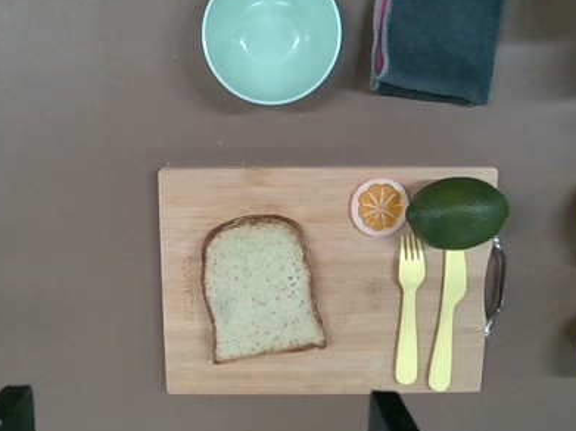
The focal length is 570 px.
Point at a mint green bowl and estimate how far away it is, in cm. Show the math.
Position in the image: (271, 25)
Opposite edges: (202, 33), (341, 33)
Size in pixels = 341 - 202 = 139 px
Actual size ≈ 12.2 cm
Distance = focal length * actual size / size in pixels = 570 * 12.2 / 139 = 50.0 cm
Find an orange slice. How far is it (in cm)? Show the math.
Position in the image: (379, 202)
Opposite edges: (380, 178), (380, 236)
Size in pixels = 236 - 178 = 58 px
Actual size ≈ 5.6 cm
Distance = focal length * actual size / size in pixels = 570 * 5.6 / 58 = 55.0 cm
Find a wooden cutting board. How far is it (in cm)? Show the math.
Position in the image: (352, 264)
Opposite edges: (328, 168), (328, 393)
Size in pixels = 393 - 168 = 225 px
Actual size ≈ 23.6 cm
Distance = focal length * actual size / size in pixels = 570 * 23.6 / 225 = 59.8 cm
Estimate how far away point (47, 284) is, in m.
0.588
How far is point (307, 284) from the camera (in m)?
0.557
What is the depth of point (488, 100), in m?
0.549
